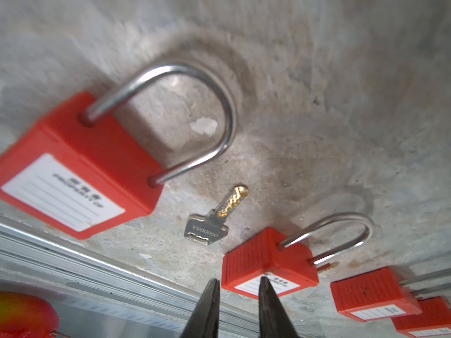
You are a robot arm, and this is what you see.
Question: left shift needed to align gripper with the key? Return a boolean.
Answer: true

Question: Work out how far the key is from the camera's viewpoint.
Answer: 11 cm.

